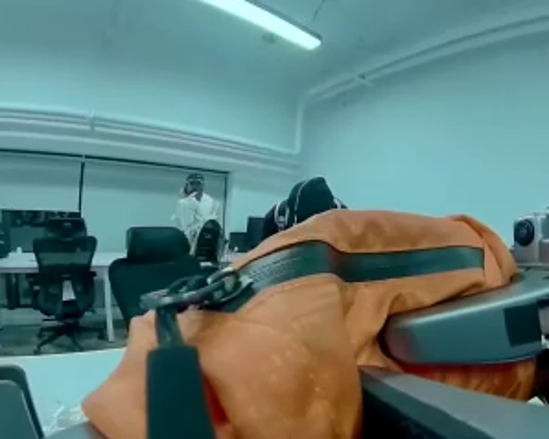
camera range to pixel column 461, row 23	1.85 m
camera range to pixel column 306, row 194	1.05 m
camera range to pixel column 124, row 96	2.81 m
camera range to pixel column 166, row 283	1.41 m
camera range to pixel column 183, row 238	1.55 m
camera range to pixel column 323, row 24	2.65 m
